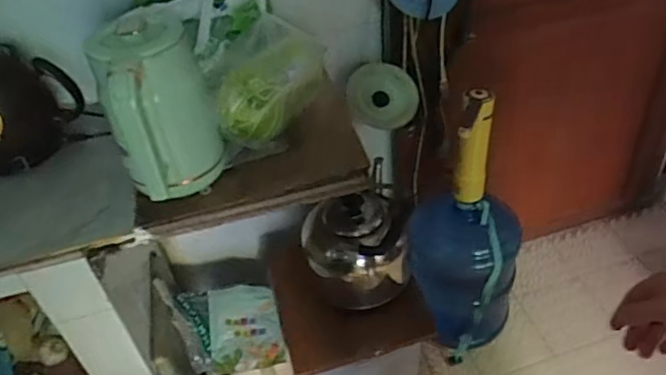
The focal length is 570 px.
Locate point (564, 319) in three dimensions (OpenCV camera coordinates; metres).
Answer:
(0.619, 0.352, 1.508)

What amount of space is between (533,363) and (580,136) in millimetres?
706

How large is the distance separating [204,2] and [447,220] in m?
0.687

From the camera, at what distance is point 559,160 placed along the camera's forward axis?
1.757m

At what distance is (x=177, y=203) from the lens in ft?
2.868

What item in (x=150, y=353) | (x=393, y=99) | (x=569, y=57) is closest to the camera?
(x=150, y=353)

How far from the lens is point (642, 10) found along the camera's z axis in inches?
52.95

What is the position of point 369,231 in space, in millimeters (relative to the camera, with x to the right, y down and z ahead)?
(72, 85, 1108)

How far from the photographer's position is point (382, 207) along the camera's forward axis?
1.163 metres

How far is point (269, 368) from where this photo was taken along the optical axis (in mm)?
1180

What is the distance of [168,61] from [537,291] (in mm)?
1200

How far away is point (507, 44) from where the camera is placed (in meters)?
1.255

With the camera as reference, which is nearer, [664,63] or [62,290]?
[62,290]

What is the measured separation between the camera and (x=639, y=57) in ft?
4.892

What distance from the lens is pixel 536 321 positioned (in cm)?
150.7

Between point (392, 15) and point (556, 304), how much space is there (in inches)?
36.38

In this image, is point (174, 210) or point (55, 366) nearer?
point (174, 210)

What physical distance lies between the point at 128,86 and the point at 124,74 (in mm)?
18

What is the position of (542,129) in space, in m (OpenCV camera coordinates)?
(0.611, -0.168, 1.630)

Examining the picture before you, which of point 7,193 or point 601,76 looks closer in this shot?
point 7,193

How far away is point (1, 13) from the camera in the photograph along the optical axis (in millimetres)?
998

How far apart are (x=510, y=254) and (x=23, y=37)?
3.548 ft

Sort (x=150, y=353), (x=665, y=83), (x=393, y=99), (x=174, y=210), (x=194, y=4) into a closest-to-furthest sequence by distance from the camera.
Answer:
1. (x=174, y=210)
2. (x=194, y=4)
3. (x=150, y=353)
4. (x=393, y=99)
5. (x=665, y=83)
